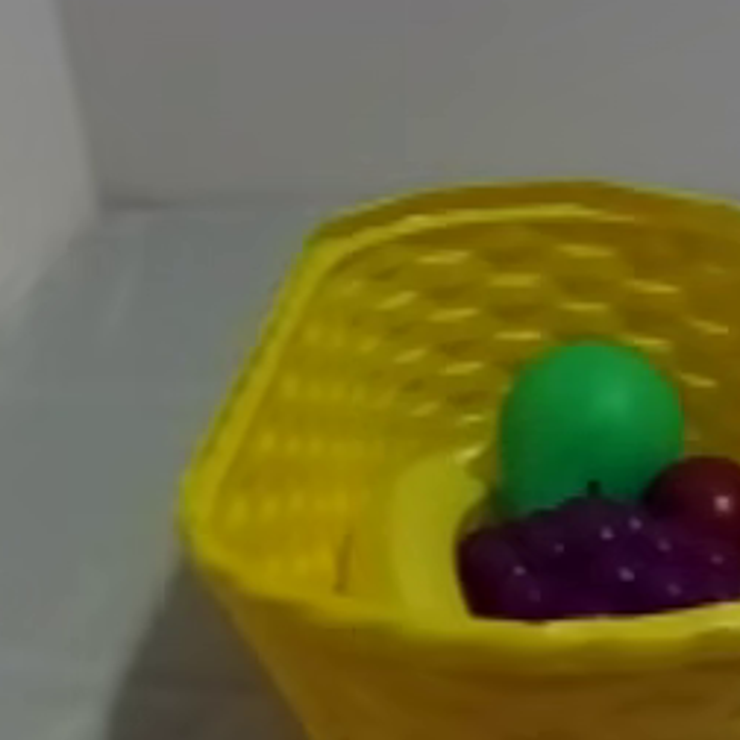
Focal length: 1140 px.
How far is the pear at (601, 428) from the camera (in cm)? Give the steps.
Real span: about 6.5 cm
Endpoints: (497, 428), (682, 428)
Span in pixels = 682 - 497 = 185 px
Distance from the camera = focal length * real span / span in pixels = 1140 * 6.5 / 185 = 40.1 cm
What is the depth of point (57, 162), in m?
0.650
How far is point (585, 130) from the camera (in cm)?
62.6
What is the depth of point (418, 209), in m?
0.408
